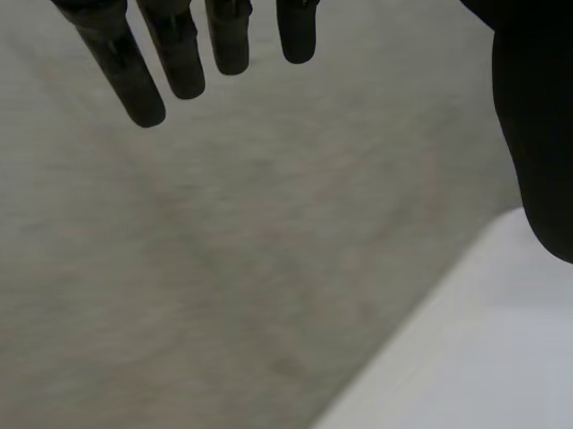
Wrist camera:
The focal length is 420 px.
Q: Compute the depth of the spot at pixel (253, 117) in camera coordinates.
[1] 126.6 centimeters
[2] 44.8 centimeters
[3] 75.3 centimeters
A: [3]
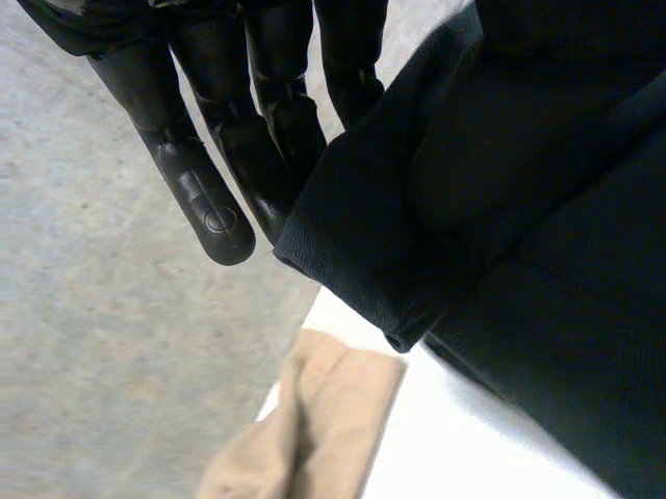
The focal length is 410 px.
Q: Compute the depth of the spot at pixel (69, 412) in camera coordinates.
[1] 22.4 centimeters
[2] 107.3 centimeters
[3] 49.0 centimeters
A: [3]
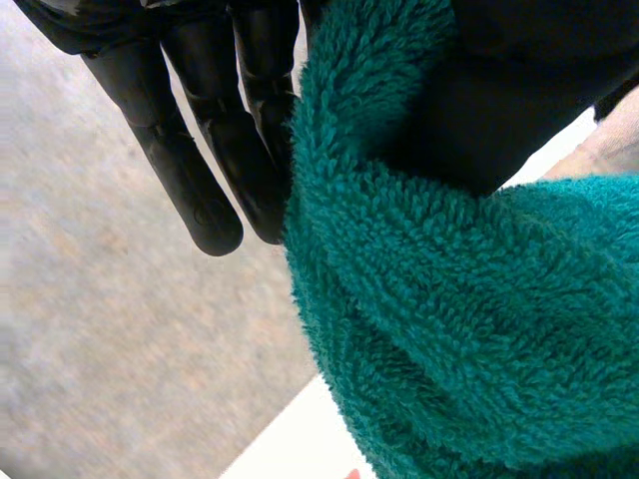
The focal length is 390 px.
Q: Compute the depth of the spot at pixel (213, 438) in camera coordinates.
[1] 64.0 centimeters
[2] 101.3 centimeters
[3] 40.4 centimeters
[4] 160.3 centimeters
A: [1]
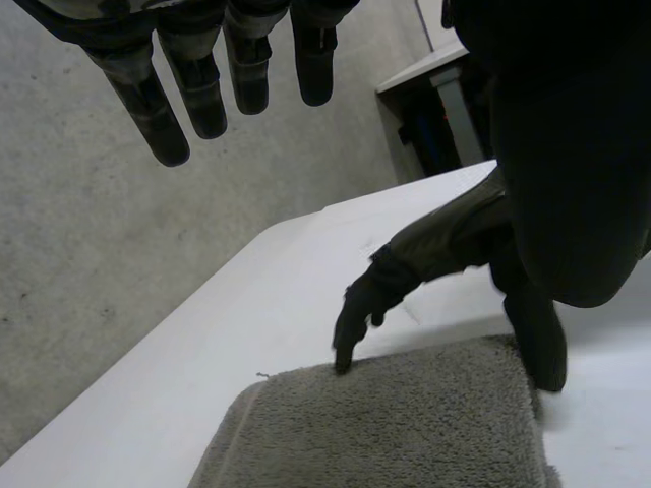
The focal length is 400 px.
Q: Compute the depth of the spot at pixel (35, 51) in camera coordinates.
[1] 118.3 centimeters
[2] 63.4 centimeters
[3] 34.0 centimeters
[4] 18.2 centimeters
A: [2]
